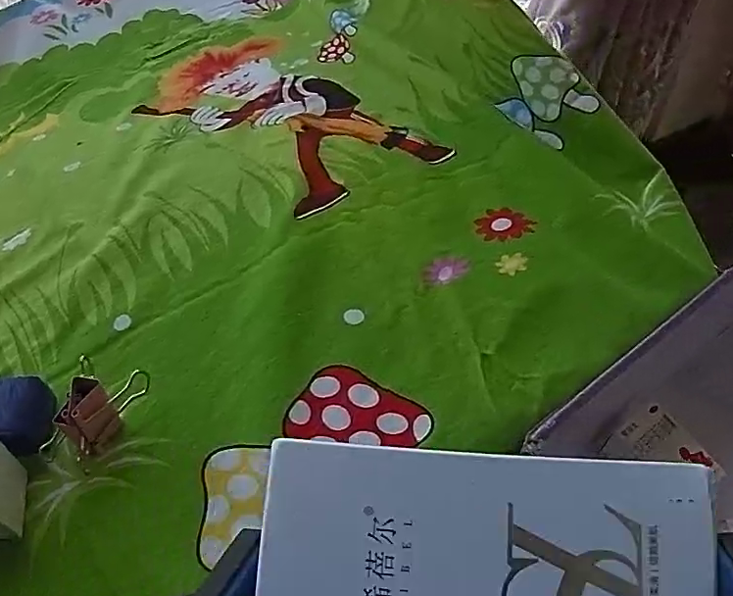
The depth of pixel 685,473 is 9.6 centimetres.
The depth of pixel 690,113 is 136.5 centimetres.
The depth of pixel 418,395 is 26.7 centimetres.
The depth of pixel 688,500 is 9.4 centimetres.
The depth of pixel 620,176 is 37.3 centimetres.
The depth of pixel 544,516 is 9.5 centimetres.
